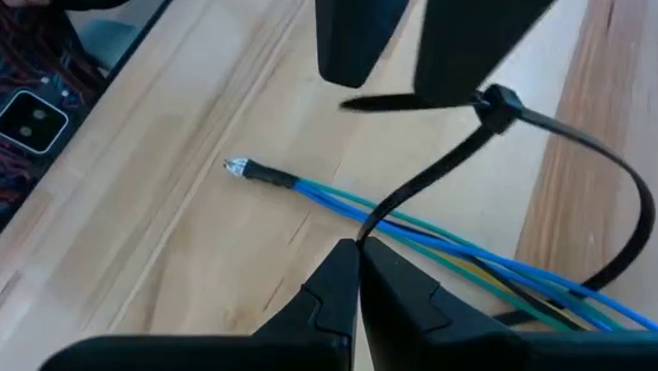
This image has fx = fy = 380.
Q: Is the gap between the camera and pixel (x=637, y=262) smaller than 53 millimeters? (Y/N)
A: N.
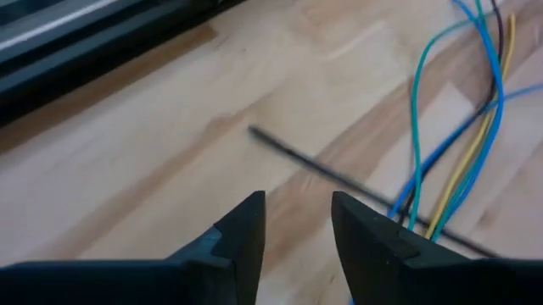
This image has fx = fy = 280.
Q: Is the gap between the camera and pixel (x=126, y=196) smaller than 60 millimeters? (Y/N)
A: N.
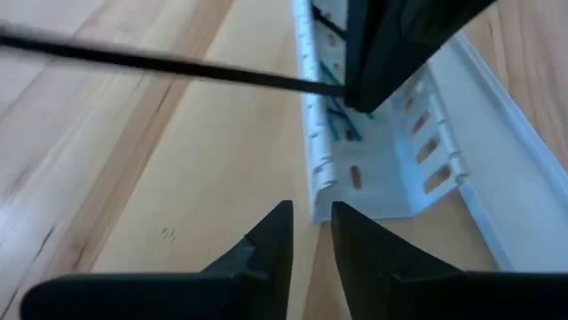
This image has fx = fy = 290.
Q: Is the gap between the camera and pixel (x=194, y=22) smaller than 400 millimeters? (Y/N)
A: Y.
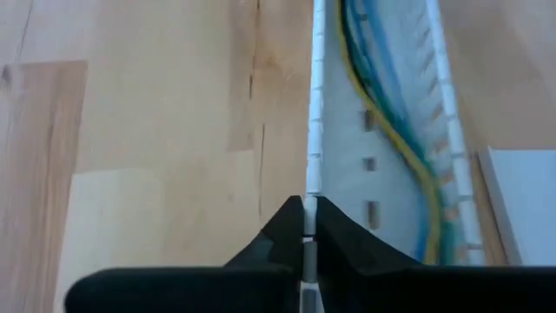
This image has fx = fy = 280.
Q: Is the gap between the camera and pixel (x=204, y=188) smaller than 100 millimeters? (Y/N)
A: N.
